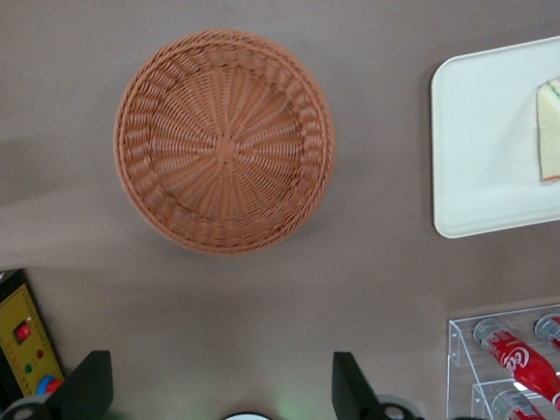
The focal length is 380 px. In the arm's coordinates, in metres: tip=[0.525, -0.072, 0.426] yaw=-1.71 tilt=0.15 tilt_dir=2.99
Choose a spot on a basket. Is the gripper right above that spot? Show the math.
Basket: pixel (225, 141)
Spot straight below the gripper: (243, 184)
Error right in the image ≈ -0.024 m
Error up in the image ≈ 0.062 m
Image right, in the arm's axes = (cos(yaw), sin(yaw)) = (cos(-1.71), sin(-1.71)) = (-0.139, -0.990)
Image up, in the arm's axes = (-sin(yaw), cos(yaw)) = (0.990, -0.139)
Move = error right × image right + error up × image up = -0.024 × (-0.139, -0.990) + 0.062 × (0.990, -0.139) = (0.065, 0.015) m
Target = tip + move = (0.525, -0.072) + (0.065, 0.015) = (0.590, -0.057) m
Length of the move = √(0.065² + 0.015²) = 0.067 m
Lined up (within 0.02 m)? 0.067 ≥ 0.02, so no
